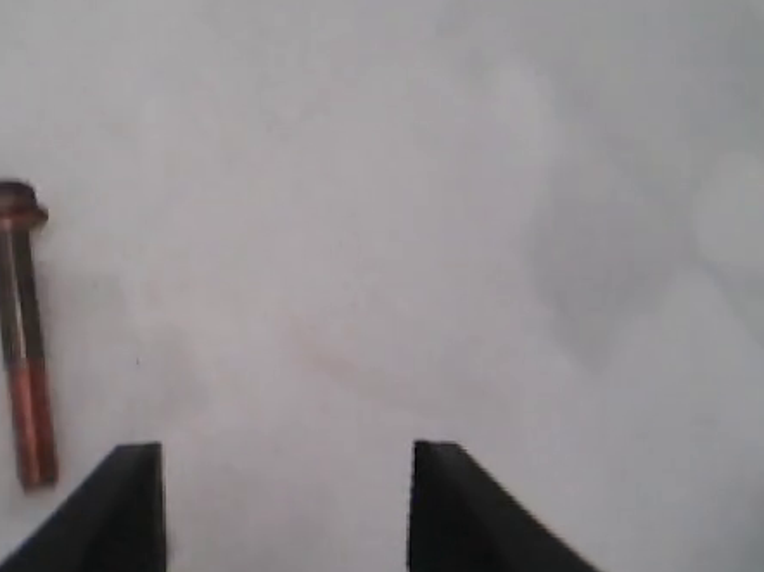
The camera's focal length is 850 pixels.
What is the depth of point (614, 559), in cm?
24.8
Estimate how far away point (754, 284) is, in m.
0.316
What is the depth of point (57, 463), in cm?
18.2
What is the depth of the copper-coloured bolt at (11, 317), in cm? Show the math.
Actual size ~ 6.5 cm
Opposite edges: (5, 180), (18, 477)
Apparent size = sqrt((18 - 5)**2 + (477 - 180)**2) = 297 px
Depth = focal length * actual size / apparent size = 850 * 6.5 / 297 = 18.6 cm
